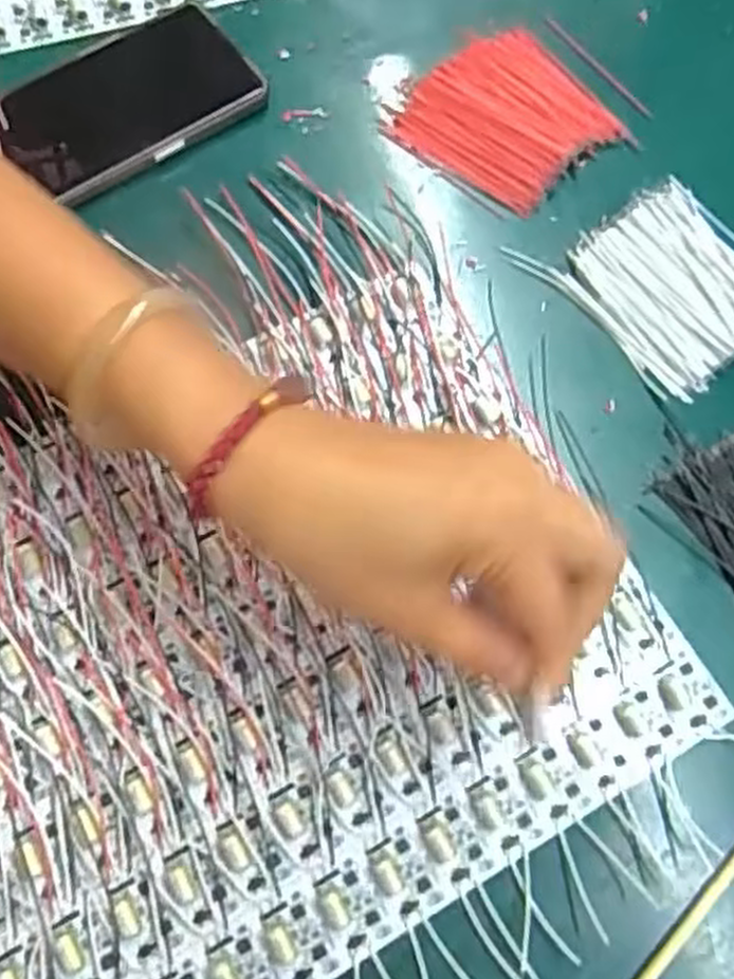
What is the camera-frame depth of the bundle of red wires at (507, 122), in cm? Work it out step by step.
Edge pixels: (433, 66), (553, 187)
True span across the line of sight ≈ 8.6 cm
Apparent span = √((553 − 433)² + (187 − 66)²) = 170 px
Focal length ≈ 830 px
Depth = focal length × true span ÷ apparent span = 830 × 8.6 ÷ 170 = 42.0 cm
